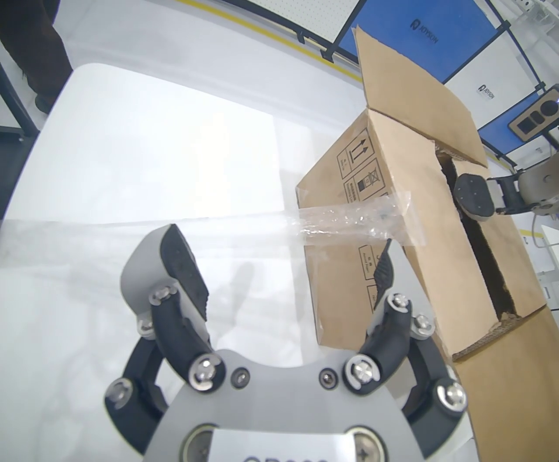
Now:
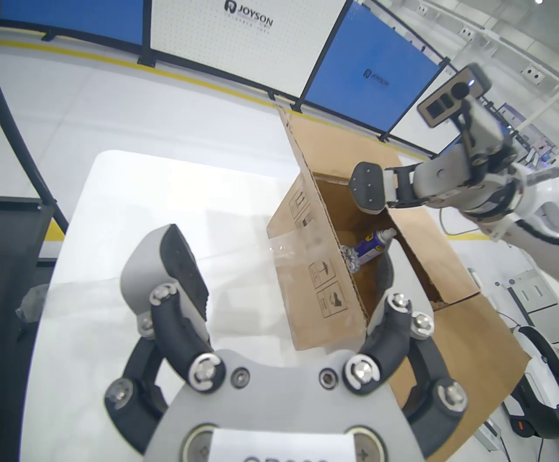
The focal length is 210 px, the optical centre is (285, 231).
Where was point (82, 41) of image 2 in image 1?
out of view
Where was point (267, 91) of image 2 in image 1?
[297, 31]
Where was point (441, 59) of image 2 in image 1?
[500, 22]
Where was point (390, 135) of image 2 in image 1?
hidden
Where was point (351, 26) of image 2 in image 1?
out of view
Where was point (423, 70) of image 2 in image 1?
[477, 31]
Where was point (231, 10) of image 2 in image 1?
out of view
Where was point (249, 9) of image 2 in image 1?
out of view
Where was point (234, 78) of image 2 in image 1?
[260, 12]
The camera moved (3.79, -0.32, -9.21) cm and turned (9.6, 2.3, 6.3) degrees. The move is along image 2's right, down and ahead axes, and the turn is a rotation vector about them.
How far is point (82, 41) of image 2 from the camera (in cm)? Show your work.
In image 1: out of view, so can't triangulate
Estimated depth ≈ 147.4 cm
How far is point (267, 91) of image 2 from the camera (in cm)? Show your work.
In image 1: (297, 31)
Lens distortion: too large to triangulate
Estimated depth ≈ 216.4 cm
